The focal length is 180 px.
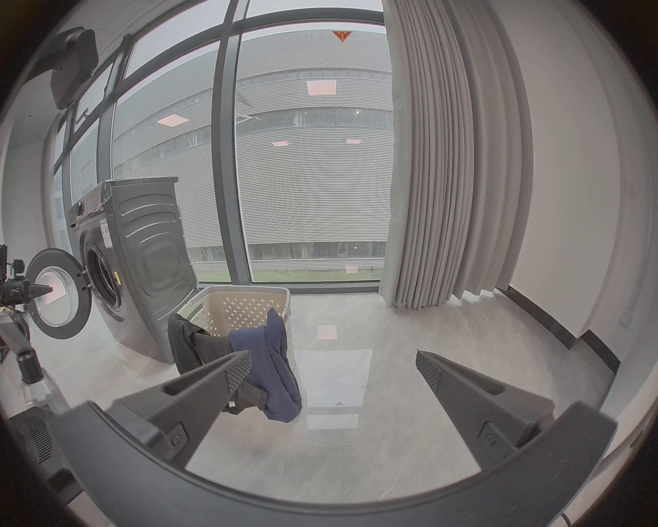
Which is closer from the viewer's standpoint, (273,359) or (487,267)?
(273,359)

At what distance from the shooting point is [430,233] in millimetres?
867

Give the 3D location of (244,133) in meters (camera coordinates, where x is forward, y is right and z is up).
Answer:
(0.915, -0.540, 0.820)

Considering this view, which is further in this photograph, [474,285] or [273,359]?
[474,285]

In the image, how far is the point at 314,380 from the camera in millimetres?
636

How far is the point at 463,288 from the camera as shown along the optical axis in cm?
102.4

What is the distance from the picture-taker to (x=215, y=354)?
426 mm

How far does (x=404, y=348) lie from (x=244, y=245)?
1188mm

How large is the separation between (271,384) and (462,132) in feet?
4.394

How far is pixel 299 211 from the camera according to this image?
1.124 metres

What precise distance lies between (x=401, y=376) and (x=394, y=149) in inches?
42.37

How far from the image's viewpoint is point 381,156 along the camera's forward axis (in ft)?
3.211

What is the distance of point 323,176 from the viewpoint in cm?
103.2

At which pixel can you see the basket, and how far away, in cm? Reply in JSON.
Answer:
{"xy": [233, 308], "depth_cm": 68.2}

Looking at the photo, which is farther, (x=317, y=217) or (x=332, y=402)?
(x=317, y=217)

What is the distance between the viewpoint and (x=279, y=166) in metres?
1.008

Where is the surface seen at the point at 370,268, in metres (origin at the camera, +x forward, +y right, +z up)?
(1.295, 0.306, -0.044)

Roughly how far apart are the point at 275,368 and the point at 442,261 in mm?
985
